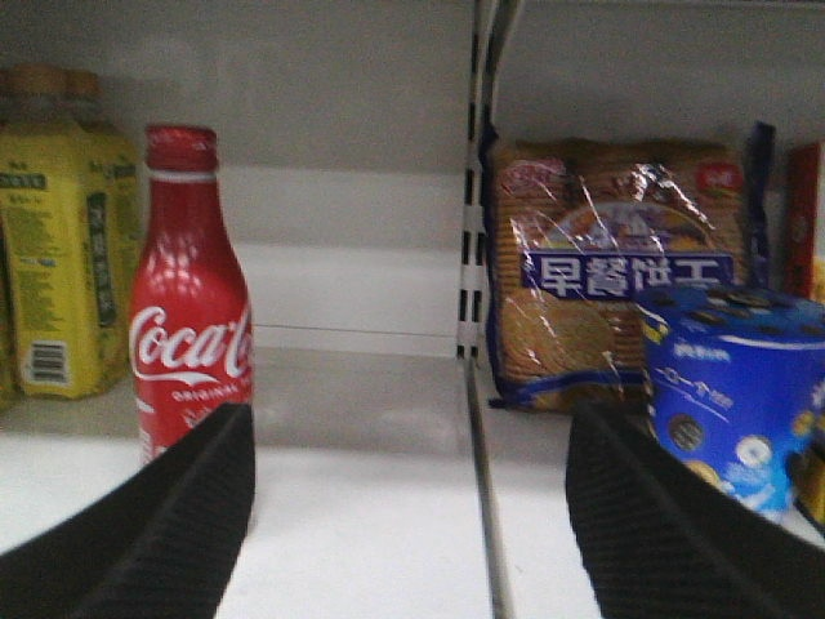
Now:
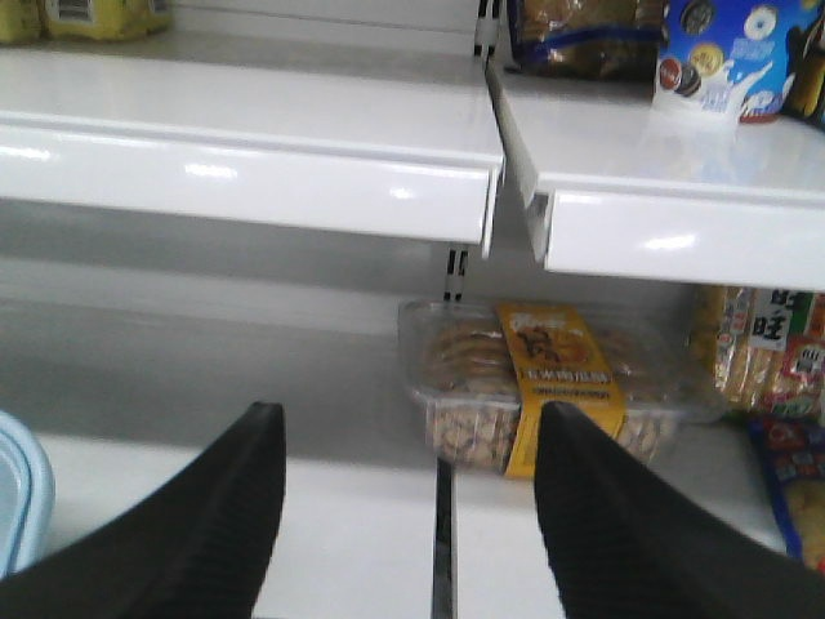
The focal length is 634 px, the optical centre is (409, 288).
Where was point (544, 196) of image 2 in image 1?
out of view
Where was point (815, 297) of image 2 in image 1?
out of view
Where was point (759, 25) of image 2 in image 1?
[752, 452]
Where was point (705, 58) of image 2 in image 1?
[700, 473]
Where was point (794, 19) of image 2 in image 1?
[788, 445]
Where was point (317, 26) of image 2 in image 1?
[301, 333]
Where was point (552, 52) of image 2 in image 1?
[536, 396]
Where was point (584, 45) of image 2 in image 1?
[567, 390]
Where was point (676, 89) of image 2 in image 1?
hidden
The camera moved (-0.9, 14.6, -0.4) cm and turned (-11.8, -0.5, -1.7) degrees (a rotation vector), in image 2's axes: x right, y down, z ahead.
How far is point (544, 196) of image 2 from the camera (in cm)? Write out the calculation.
Match in image 1: out of view, so can't triangulate
Depth by eye ~ 22.9 cm
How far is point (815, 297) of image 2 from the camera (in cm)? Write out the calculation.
Match in image 1: out of view, so can't triangulate
Depth by eye ~ 54.2 cm
